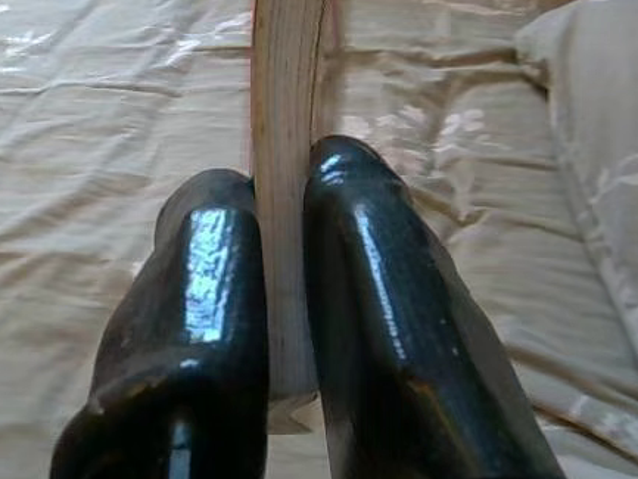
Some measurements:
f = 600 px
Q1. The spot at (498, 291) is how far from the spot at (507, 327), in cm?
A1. ~3.6 centimetres

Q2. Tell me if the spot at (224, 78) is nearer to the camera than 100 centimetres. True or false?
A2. true

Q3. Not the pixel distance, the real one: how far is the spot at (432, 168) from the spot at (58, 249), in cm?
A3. 34.3 centimetres

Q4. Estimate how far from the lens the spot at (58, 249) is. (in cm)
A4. Maybe 47.2 centimetres.

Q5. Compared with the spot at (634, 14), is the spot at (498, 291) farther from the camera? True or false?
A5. false

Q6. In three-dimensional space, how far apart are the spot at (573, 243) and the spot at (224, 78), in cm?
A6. It's about 38.1 centimetres.

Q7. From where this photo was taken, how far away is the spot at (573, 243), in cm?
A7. I'd say 51.5 centimetres.

